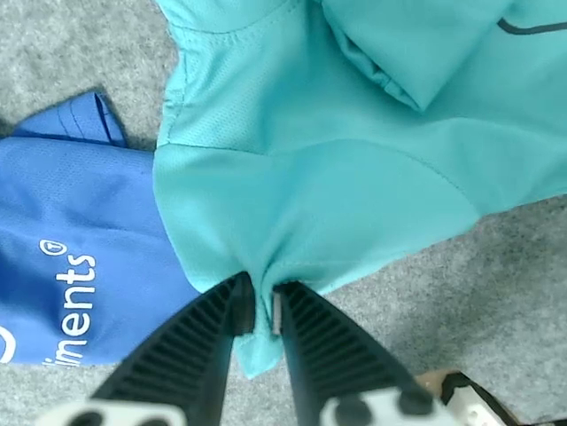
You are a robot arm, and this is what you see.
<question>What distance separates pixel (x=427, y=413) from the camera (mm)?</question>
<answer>about 72 mm</answer>
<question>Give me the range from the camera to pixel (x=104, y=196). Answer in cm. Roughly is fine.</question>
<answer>about 19 cm</answer>
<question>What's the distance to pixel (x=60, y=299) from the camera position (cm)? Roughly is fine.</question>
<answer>about 21 cm</answer>
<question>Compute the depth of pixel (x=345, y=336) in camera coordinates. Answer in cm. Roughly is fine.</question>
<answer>about 10 cm</answer>
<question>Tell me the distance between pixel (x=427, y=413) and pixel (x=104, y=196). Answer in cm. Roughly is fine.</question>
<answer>about 17 cm</answer>
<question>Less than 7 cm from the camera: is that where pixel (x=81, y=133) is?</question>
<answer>no</answer>
